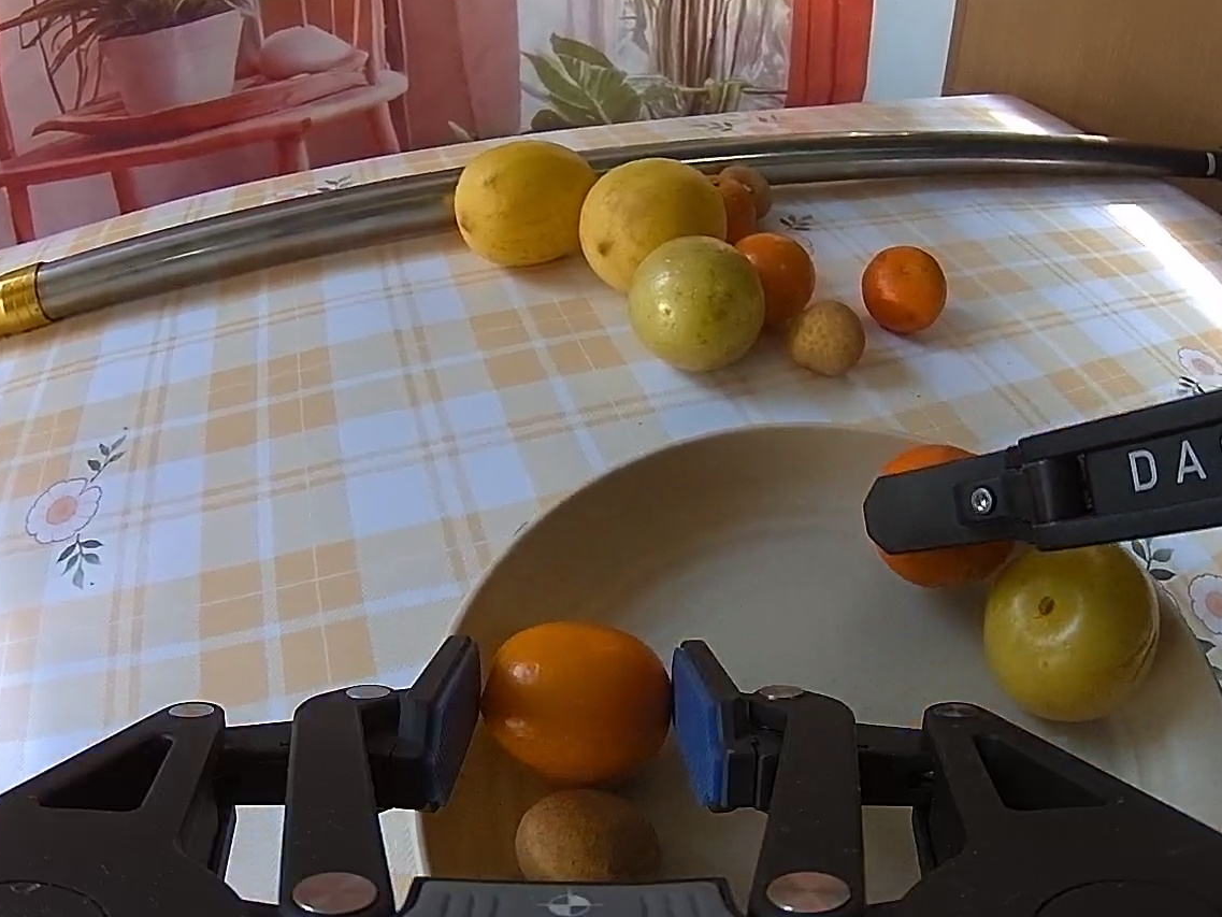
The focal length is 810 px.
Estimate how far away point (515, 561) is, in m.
0.19
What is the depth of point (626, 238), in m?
0.29
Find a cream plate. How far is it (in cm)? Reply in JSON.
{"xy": [732, 542], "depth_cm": 21.7}
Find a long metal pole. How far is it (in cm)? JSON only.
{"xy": [379, 212], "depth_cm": 35.2}
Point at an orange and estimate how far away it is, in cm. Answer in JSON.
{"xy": [576, 697], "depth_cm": 14.1}
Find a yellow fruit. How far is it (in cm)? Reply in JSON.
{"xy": [653, 202], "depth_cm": 28.9}
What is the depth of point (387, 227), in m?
0.36
